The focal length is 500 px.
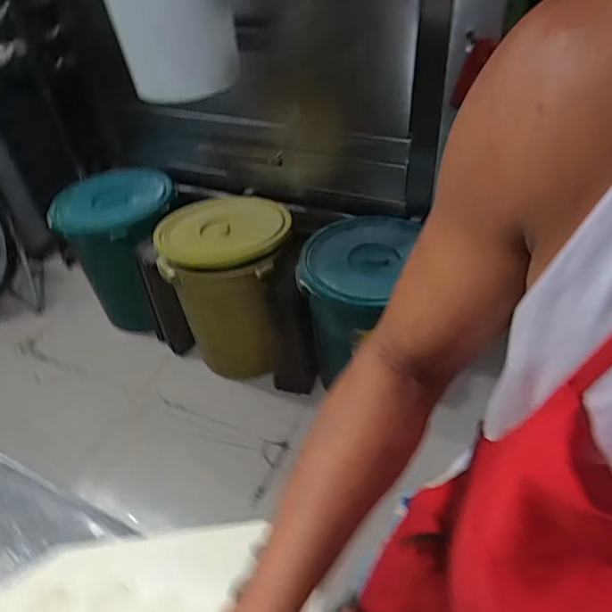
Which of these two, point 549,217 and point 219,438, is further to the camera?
point 219,438

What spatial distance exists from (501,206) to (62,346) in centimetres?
210.1

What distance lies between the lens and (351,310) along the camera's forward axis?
4.572 feet

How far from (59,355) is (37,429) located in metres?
0.43

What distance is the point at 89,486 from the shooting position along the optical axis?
1570 mm

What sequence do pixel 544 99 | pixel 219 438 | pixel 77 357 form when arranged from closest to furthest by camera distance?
1. pixel 544 99
2. pixel 219 438
3. pixel 77 357

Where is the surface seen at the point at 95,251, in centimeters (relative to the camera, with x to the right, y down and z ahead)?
(-75.2, -19.5, 178.4)

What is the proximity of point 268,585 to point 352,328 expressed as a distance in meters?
1.14

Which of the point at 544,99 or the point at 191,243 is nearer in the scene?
the point at 544,99

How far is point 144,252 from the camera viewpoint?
1720 mm

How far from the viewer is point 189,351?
6.154 feet

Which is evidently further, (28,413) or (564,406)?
(28,413)

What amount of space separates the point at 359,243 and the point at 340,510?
121.6cm

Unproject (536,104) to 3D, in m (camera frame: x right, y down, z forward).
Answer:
(0.104, -0.091, 0.226)

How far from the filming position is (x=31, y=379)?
1.87 metres

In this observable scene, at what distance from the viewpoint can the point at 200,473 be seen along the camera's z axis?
5.479ft

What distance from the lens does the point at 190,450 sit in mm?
1696

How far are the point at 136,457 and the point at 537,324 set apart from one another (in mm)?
1617

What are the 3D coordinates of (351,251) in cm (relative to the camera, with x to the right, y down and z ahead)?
(13.8, -16.5, 150.3)

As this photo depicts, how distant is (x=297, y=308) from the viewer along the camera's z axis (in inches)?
57.54

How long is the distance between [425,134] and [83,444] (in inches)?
57.03

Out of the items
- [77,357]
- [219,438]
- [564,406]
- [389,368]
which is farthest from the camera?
[77,357]

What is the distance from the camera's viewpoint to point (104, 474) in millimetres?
1603
